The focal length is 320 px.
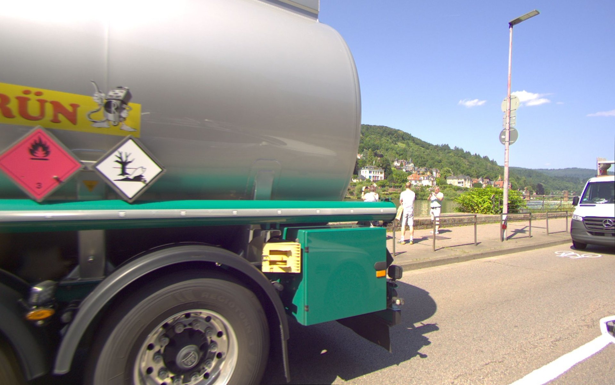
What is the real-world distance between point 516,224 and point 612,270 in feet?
27.1

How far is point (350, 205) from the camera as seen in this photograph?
8.25 ft

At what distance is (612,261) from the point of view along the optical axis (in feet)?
24.3

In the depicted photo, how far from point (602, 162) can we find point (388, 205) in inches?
534

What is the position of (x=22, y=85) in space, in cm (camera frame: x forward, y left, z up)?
(157, 144, 53)

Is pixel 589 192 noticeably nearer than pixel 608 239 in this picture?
No

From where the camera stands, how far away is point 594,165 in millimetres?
11600

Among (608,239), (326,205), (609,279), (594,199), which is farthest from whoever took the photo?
(594,199)

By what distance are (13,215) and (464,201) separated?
22568 millimetres

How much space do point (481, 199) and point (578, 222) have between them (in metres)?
12.3

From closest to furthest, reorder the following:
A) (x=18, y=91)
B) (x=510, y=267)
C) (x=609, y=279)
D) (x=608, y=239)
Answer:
(x=18, y=91) < (x=609, y=279) < (x=510, y=267) < (x=608, y=239)

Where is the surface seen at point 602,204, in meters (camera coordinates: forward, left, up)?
(9.21, -8.55, -0.26)

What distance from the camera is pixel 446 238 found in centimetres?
993

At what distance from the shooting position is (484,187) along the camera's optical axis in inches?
837

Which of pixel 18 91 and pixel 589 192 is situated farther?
pixel 589 192

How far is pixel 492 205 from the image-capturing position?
20.1m

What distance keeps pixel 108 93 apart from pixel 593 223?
12.0 meters

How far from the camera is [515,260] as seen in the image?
7.46m

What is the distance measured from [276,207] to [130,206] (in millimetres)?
881

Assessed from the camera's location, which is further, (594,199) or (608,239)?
(594,199)

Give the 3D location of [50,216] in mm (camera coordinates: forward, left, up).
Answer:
(1529, 1260, -99)

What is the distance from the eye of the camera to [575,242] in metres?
10.0

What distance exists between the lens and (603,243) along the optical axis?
1030cm
